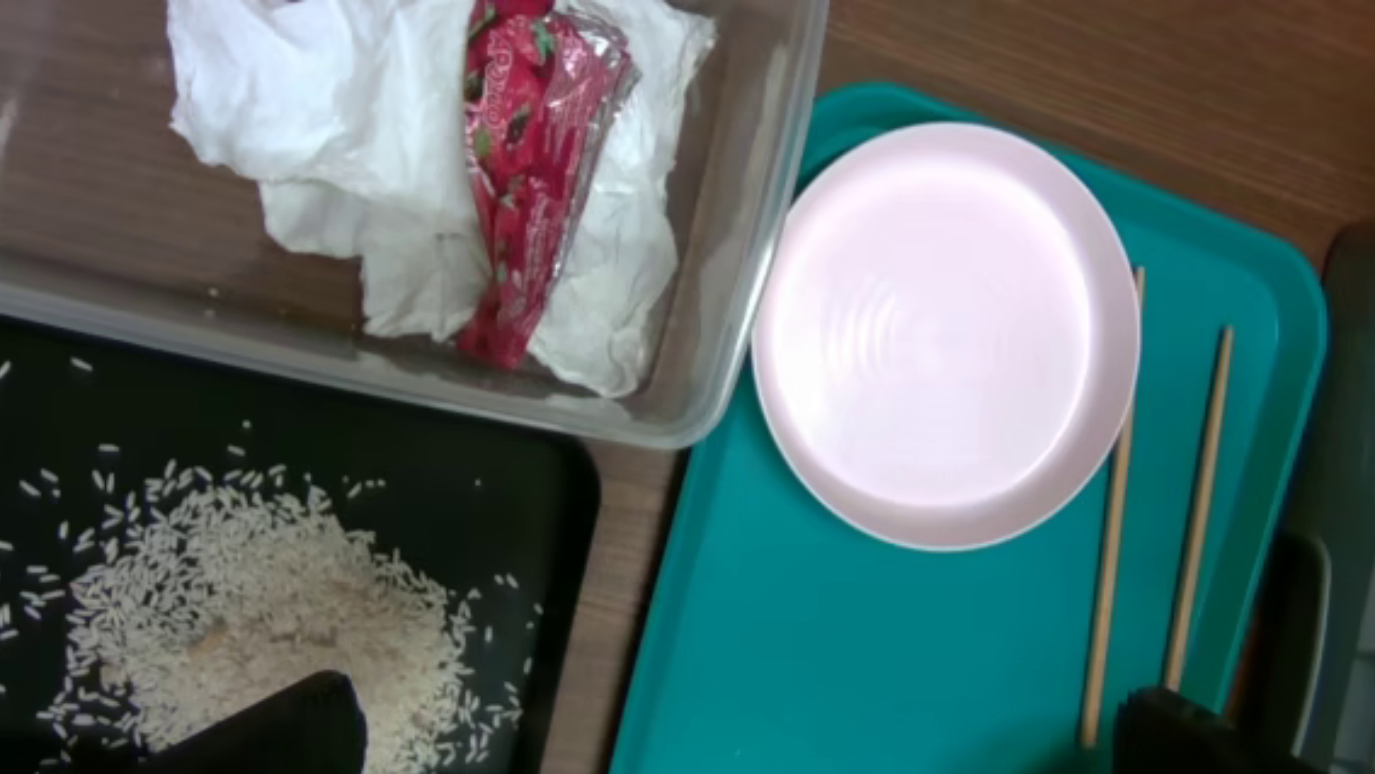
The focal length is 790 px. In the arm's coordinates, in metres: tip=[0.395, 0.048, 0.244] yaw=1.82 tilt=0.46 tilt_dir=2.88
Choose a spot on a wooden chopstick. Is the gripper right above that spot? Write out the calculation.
Wooden chopstick: pixel (1228, 336)
Spot straight below the gripper: (599, 483)
Error right in the picture: about 0.317 m
Error up in the picture: about 0.072 m
Picture right, in the arm's axes = (cos(yaw), sin(yaw)) = (cos(1.82), sin(1.82)) = (-0.247, 0.969)
Picture up, in the arm's axes = (-sin(yaw), cos(yaw)) = (-0.969, -0.247)
Move = error right * picture right + error up * picture up = 0.317 * (-0.247, 0.969) + 0.072 * (-0.969, -0.247) = (-0.148, 0.289) m
Target = tip + move = (0.395, 0.048) + (-0.148, 0.289) = (0.247, 0.337) m
Length of the move = sqrt((-0.148)^2 + 0.289^2) = 0.325 m
Lined up (within 0.02 m)? 0.325 >= 0.02, so no
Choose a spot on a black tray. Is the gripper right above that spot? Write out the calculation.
Black tray: pixel (166, 403)
Spot straight below the gripper: (599, 483)
Error right in the picture: about -0.162 m
Error up in the picture: about 0.032 m
Picture right, in the arm's axes = (cos(yaw), sin(yaw)) = (cos(1.82), sin(1.82)) = (-0.247, 0.969)
Picture up, in the arm's axes = (-sin(yaw), cos(yaw)) = (-0.969, -0.247)
Move = error right * picture right + error up * picture up = -0.162 * (-0.247, 0.969) + 0.032 * (-0.969, -0.247) = (0.009, -0.165) m
Target = tip + move = (0.395, 0.048) + (0.009, -0.165) = (0.404, -0.117) m
Length of the move = sqrt(0.009^2 + (-0.165)^2) = 0.165 m
Lined up (within 0.02 m)? 0.165 >= 0.02, so no
